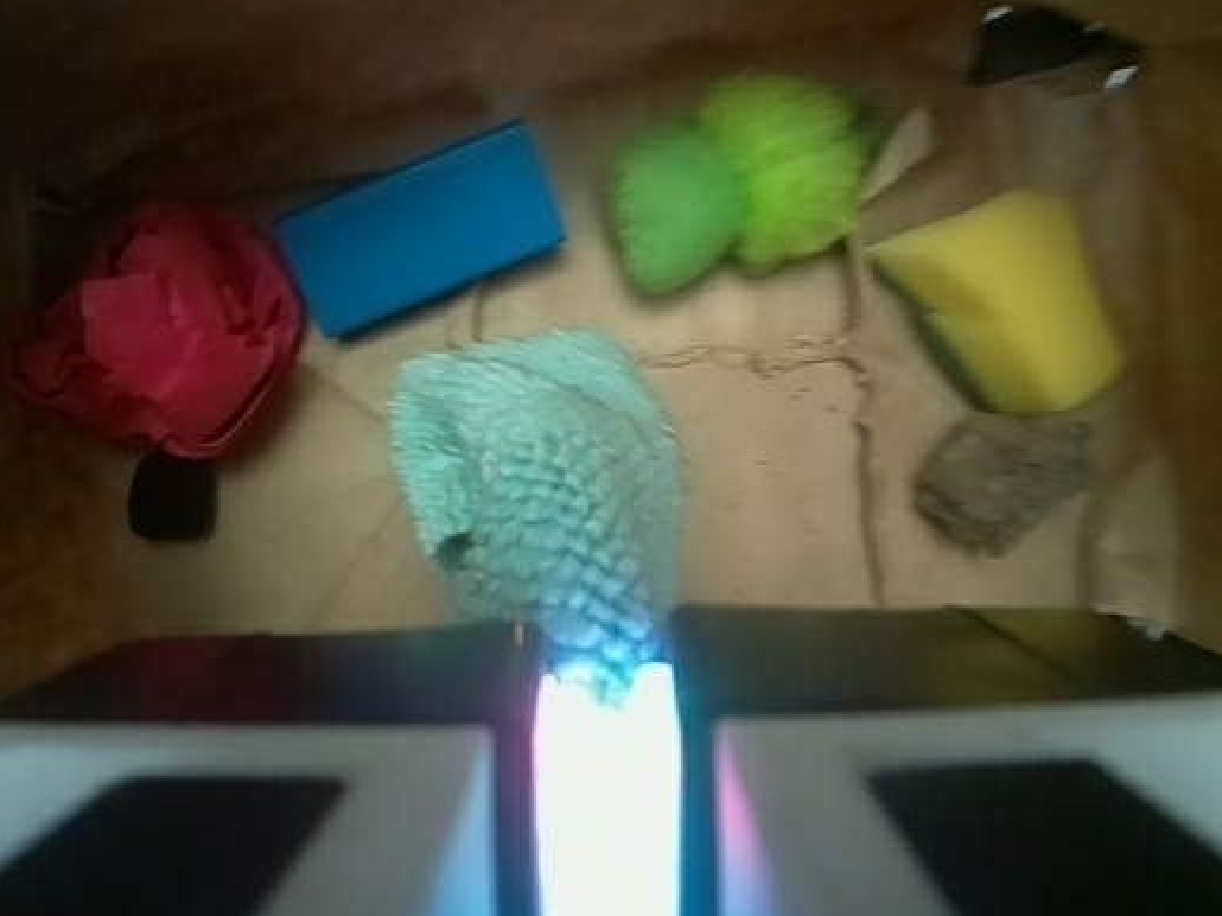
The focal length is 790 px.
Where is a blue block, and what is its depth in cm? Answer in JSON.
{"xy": [468, 212], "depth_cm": 18.3}
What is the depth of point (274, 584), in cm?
19.8
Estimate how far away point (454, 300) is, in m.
0.20
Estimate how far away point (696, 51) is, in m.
0.20
